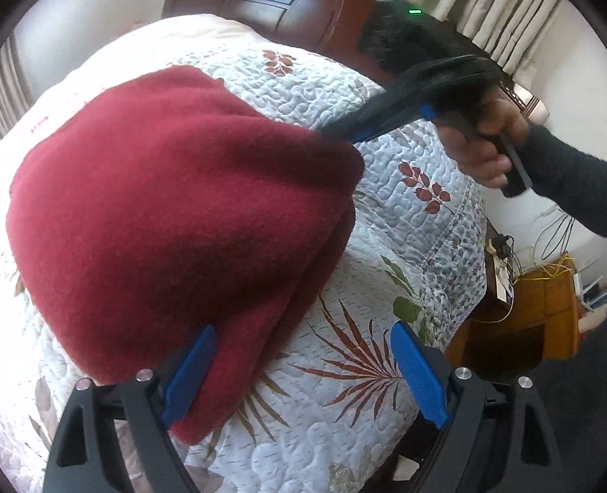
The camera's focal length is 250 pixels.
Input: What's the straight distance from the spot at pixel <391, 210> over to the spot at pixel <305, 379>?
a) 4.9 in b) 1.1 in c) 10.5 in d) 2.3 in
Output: c)
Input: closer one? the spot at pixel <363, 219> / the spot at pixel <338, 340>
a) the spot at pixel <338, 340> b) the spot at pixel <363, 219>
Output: a)
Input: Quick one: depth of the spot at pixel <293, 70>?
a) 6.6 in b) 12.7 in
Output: b)
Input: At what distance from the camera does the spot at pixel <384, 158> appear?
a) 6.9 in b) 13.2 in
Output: b)
